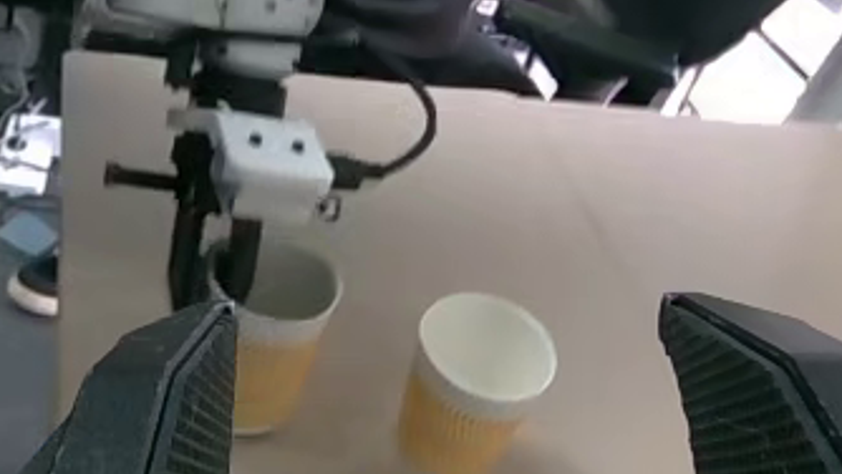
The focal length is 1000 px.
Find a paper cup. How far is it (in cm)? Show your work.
Pixel: (487, 361)
Edges: (413, 461), (516, 306)
Apparent size = √((516 - 413)² + (461 - 306)²) = 186 px
True size ≈ 9.6 cm
Distance = focal length × true size / apparent size = 1000 × 9.6 / 186 = 51.6 cm
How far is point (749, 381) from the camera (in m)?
0.084
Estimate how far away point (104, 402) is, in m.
0.078
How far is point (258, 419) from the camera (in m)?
0.505
